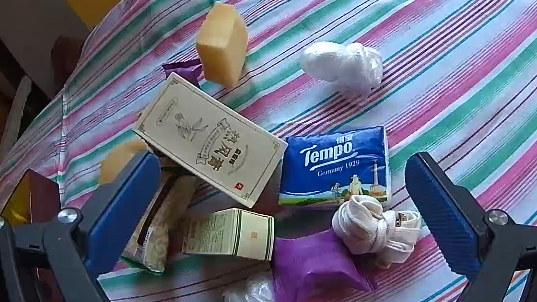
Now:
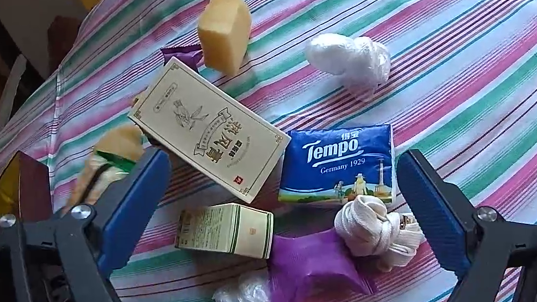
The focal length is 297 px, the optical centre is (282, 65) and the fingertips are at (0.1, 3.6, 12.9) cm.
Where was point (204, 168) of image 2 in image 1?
[206, 177]
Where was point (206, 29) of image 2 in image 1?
[203, 44]
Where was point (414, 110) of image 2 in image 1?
[407, 111]
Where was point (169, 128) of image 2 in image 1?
[172, 140]
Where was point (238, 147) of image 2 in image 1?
[237, 155]
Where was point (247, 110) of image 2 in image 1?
[244, 119]
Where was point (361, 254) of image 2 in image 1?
[359, 252]
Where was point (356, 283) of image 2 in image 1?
[356, 281]
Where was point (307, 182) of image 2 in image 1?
[305, 185]
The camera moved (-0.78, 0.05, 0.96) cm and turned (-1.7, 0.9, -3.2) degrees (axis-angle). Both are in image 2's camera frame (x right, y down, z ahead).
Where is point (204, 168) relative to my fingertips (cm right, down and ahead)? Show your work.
Same point in image 1: (206, 177)
Lens distortion: small
Corrected for the turn = (206, 177) rotated by (1.7, -0.9, 3.2) degrees = (196, 163)
Shift in x = 196 - 204 = -8 px, too small to triangulate
Estimated depth ≈ 17.2 cm
Right of the camera ≈ -4.8 cm
Down from the camera ≈ 6.4 cm
Offset = (right, down, depth) - fingertips = (-4.8, 6.4, 17.2) - (0.1, 3.6, 12.9) = (-4.9, 2.8, 4.3) cm
Between the fingers? no
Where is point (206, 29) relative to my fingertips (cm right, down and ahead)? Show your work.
Same point in image 1: (203, 44)
Lens distortion: small
Corrected for the turn = (203, 44) rotated by (1.7, -0.9, 3.2) degrees = (199, 30)
Shift in x = 199 - 206 = -7 px, too small to triangulate
Estimated depth ≈ 25.9 cm
Right of the camera ≈ -6.8 cm
Down from the camera ≈ -3.3 cm
Offset = (right, down, depth) - fingertips = (-6.8, -3.3, 25.9) - (0.1, 3.6, 12.9) = (-6.9, -6.9, 13.0) cm
Between the fingers? no
